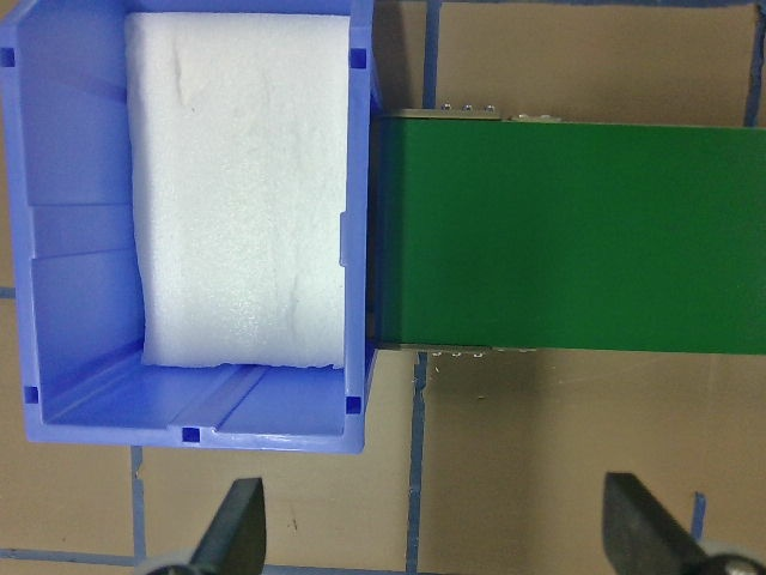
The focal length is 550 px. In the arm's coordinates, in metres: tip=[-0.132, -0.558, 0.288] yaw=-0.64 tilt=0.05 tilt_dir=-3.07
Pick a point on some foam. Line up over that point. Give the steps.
Foam: pixel (237, 96)
Where the gripper would land: (417, 331)
Error right in the picture: about -0.126 m
Error up in the picture: about 0.163 m
Picture right, in the arm's axes = (cos(yaw), sin(yaw)) = (cos(-0.64), sin(-0.64)) = (0.802, -0.597)
Picture up, in the arm's axes = (-sin(yaw), cos(yaw)) = (0.597, 0.802)
Move = error right * picture right + error up * picture up = -0.126 * (0.802, -0.597) + 0.163 * (0.597, 0.802) = (-0.004, 0.206) m
Goal = tip + move = (-0.132, -0.558) + (-0.004, 0.206) = (-0.136, -0.352) m
Distance to move = sqrt((-0.004)^2 + 0.206^2) = 0.206 m
Lined up before moving (within 0.02 m)? 0.206 >= 0.02, so no
